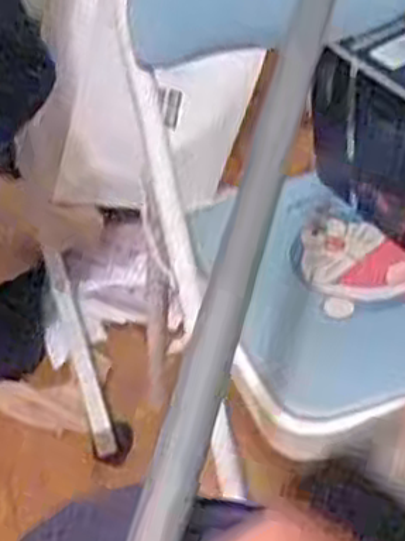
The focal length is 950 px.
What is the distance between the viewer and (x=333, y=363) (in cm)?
67.4

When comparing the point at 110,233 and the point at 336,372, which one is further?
the point at 110,233

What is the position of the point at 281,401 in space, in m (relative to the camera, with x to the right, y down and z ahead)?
(0.055, 0.091, 0.653)

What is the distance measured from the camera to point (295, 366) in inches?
26.40

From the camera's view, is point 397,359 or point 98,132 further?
point 98,132

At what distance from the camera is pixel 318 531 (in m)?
0.27

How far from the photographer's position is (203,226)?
814 mm

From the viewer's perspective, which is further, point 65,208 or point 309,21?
point 65,208

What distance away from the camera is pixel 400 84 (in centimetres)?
66.8

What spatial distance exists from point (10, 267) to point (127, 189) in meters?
0.18

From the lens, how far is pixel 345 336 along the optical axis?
2.246ft

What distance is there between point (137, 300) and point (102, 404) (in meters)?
0.20

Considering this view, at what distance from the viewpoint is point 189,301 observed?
72.4cm

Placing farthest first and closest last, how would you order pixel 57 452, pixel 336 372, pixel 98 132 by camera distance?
pixel 98 132 → pixel 57 452 → pixel 336 372

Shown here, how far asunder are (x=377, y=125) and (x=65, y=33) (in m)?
0.41

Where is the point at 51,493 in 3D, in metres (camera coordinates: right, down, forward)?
(-0.147, 0.217, 0.906)

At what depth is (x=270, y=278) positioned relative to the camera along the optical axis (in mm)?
698

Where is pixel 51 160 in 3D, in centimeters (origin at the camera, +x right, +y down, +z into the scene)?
(-16.6, -11.9, 105.7)

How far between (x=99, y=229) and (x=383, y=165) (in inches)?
18.31

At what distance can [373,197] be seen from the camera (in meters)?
0.75

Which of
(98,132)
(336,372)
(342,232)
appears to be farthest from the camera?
(98,132)

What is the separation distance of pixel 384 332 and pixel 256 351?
95mm

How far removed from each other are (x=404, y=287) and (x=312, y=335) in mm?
82
